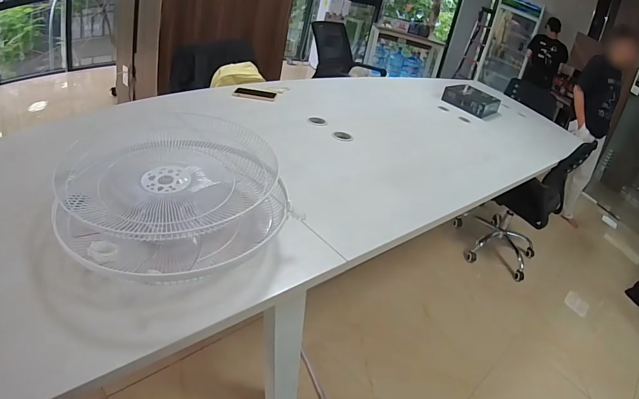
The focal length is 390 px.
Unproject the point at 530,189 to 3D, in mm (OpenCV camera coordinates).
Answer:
(1091, -84, 1814)

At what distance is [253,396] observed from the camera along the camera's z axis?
1206 millimetres

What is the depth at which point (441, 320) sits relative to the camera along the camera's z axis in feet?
5.74

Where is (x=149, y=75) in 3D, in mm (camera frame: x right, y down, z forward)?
(-1079, -833, 2251)

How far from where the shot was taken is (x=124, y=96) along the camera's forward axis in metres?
2.62

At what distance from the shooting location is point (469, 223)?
2.48 m

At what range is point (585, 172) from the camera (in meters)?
2.82

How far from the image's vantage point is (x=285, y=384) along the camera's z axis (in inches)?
43.04

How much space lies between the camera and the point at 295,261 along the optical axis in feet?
2.31

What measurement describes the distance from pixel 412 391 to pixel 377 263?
709 millimetres

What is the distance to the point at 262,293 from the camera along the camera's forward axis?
63.1 centimetres

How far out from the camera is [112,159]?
0.75 m

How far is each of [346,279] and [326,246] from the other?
3.392ft

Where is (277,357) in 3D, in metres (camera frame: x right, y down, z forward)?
(-0.117, 0.432, 1.007)
